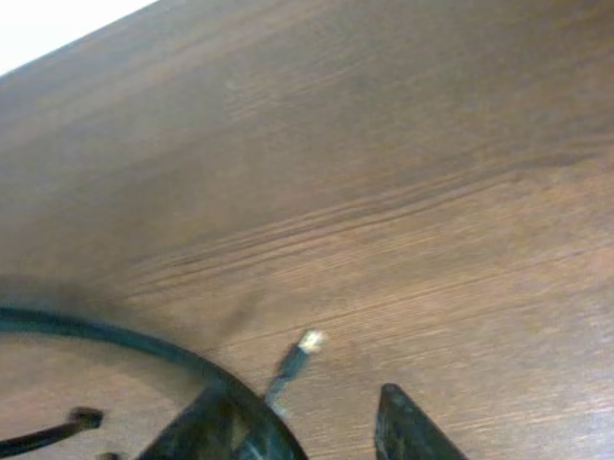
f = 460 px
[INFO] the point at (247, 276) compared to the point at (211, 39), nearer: The point at (247, 276)
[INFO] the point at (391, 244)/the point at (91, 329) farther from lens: The point at (91, 329)
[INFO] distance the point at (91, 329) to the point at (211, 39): 14 inches
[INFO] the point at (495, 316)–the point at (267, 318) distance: 8 inches
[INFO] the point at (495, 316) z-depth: 14 inches
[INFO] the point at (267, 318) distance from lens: 16 inches
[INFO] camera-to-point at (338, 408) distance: 14 inches
